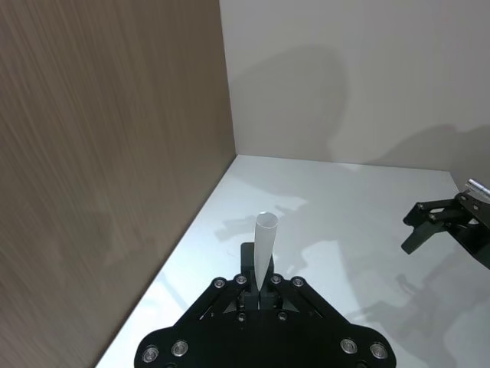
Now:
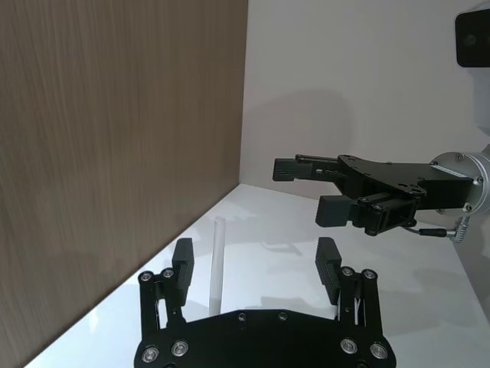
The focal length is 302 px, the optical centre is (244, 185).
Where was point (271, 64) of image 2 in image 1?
[251, 25]
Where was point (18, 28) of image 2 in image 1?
out of view
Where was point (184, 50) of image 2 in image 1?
[155, 38]
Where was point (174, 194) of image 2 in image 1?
[176, 189]
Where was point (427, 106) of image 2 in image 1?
[426, 47]
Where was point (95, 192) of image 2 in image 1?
[98, 220]
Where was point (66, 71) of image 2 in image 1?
[35, 112]
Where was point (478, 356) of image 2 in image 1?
out of view
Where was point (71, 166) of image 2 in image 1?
[67, 205]
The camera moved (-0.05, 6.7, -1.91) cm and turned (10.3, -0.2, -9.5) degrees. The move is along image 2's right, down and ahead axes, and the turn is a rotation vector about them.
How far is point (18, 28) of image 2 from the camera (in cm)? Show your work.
Same point in image 1: out of view, so can't triangulate
Depth by eye ≈ 25.3 cm
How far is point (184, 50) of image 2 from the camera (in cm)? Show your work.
Same point in image 1: (155, 38)
Lens distortion: small
Without the rotation = (155, 38) rotated by (-10.3, 0.2, 9.5) degrees = (182, 89)
Shift in y = 89 - 50 = 39 px
Pixels from centre = 89 - 185 = -96 px
Depth = (focal length · move down - pixels from centre · move ahead) / shift = (302 · 6.7 - (-96) · (-1.91)) / 39 = (2023.4 - 183.36) / 39 = 1840.04 / 39 = 47.2 cm
